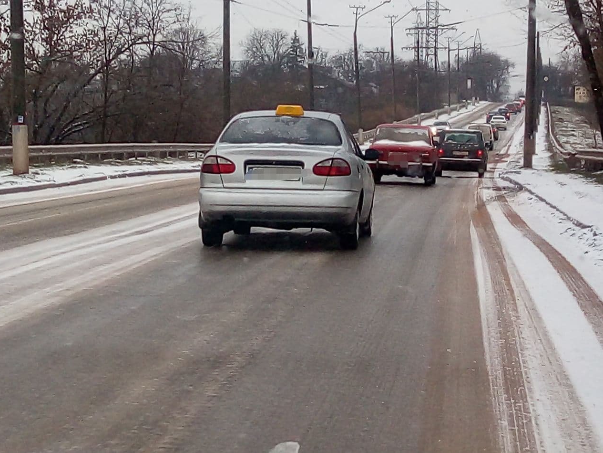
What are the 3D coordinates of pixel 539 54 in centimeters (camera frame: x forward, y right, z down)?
(7779, 2010, -1447)

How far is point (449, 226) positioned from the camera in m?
13.9

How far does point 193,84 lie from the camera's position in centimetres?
5757

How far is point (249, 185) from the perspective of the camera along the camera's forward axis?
10110 millimetres

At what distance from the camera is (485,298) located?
7990mm

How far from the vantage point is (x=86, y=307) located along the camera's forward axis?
7252 mm

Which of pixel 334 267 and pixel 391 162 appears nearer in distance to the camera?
pixel 334 267

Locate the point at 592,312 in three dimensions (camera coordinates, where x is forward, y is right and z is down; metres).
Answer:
(7.40, 2.34, 0.69)

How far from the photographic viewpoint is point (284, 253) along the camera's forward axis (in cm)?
1043

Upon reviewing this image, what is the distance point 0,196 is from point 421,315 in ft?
45.3

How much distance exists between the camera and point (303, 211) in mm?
10094

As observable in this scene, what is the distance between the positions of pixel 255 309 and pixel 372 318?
93 centimetres

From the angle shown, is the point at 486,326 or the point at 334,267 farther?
the point at 334,267

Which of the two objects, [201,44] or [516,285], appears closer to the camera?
[516,285]

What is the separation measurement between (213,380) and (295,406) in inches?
26.0

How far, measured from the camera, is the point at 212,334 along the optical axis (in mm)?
6470

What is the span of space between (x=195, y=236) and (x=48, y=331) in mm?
5455

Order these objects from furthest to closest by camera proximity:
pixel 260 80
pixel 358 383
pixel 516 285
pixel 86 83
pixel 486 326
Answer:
pixel 260 80 > pixel 86 83 > pixel 516 285 > pixel 486 326 > pixel 358 383

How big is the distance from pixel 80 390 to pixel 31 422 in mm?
559

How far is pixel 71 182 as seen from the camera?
22.6 meters

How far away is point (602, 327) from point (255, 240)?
5442 millimetres

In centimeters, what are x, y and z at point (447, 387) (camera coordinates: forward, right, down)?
(533, 84, 93)

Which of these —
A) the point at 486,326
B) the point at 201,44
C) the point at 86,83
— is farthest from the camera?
the point at 201,44
